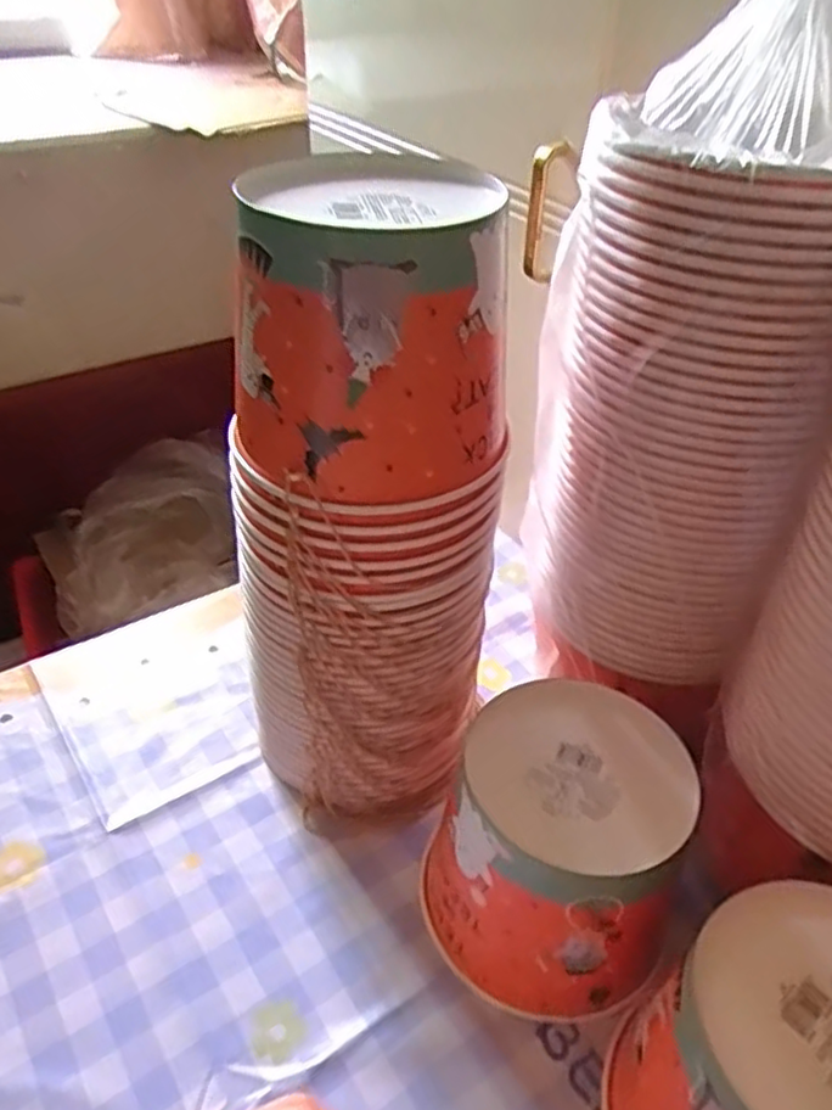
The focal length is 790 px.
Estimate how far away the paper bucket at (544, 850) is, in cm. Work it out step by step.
Edges: (605, 687), (509, 1012)
Physical span ≈ 20.3 cm
Apparent span = √((605 − 509)² + (1012 − 687)²) = 339 px
Depth = focal length × physical span / apparent span = 790 × 20.3 / 339 = 47.3 cm
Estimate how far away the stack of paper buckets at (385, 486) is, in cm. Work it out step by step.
Edges: (364, 154), (364, 819)
Physical span ≈ 41.1 cm
Apparent span = 819 − 154 = 665 px
Depth = focal length × physical span / apparent span = 790 × 41.1 / 665 = 48.8 cm
